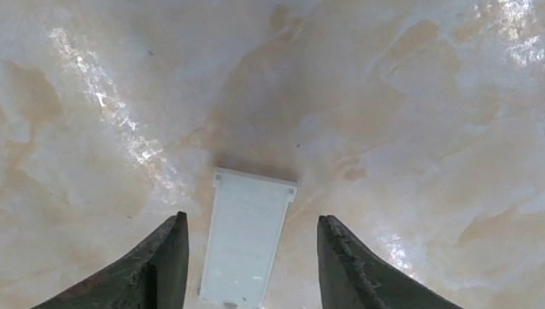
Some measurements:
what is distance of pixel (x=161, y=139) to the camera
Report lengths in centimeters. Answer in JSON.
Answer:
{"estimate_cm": 15.7}
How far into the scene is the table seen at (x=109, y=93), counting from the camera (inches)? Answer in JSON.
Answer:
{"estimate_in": 5.9}
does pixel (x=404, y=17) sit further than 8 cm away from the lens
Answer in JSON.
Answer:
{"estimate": true}
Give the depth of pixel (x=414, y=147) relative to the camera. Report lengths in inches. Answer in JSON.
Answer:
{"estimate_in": 6.0}
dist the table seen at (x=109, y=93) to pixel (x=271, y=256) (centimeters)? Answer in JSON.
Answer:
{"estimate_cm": 7.8}
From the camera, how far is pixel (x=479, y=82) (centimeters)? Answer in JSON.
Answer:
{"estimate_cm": 14.1}
